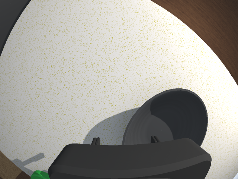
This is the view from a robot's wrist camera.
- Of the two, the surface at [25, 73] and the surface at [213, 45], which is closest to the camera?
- The nearer one is the surface at [25, 73].
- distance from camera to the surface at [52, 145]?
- That's 17.9 cm.
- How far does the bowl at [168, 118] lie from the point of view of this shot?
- Somewhere near 18.7 cm.
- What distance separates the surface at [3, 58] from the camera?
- Depth: 15.4 cm.
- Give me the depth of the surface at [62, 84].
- I'd estimate 17.2 cm.
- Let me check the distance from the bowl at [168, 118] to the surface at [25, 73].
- Estimated: 28.4 cm.
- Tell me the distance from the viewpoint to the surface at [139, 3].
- I'd say 16.9 cm.
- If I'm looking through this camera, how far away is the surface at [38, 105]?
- Close to 17.1 cm.
